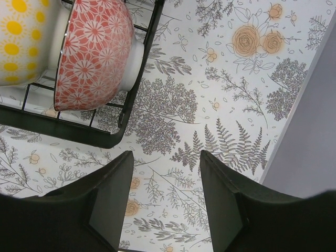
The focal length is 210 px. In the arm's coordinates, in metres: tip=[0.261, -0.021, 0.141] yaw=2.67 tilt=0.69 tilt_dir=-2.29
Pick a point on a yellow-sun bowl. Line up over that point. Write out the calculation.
Yellow-sun bowl: at (21, 37)
Spot straight below the gripper: (148, 122)
Gap right in the image ≈ -0.094 m
Gap up in the image ≈ 0.081 m
Image right, in the arm's axes = (cos(yaw), sin(yaw)) = (cos(2.67), sin(2.67)) = (-0.891, 0.454)
Image up, in the arm's axes = (-sin(yaw), cos(yaw)) = (-0.454, -0.891)
Move = gap right × image right + gap up × image up = -0.094 × (-0.891, 0.454) + 0.081 × (-0.454, -0.891) = (0.047, -0.115) m
New position = tip + move = (0.261, -0.021) + (0.047, -0.115) = (0.308, -0.136) m
Length of the move = √(0.047² + (-0.115)²) = 0.124 m
Already lined up (within 0.02 m)? 0.124 ≥ 0.02, so no
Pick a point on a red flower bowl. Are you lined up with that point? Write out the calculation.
Red flower bowl: at (94, 52)
Spot straight below the gripper: (148, 122)
Gap right in the image ≈ -0.046 m
Gap up in the image ≈ 0.071 m
Image right, in the arm's axes = (cos(yaw), sin(yaw)) = (cos(2.67), sin(2.67)) = (-0.891, 0.454)
Image up, in the arm's axes = (-sin(yaw), cos(yaw)) = (-0.454, -0.891)
Move = gap right × image right + gap up × image up = -0.046 × (-0.891, 0.454) + 0.071 × (-0.454, -0.891) = (0.009, -0.084) m
New position = tip + move = (0.261, -0.021) + (0.009, -0.084) = (0.270, -0.105) m
Length of the move = √(0.009² + (-0.084)²) = 0.084 m
Lined up (within 0.02 m)? 0.084 ≥ 0.02, so no
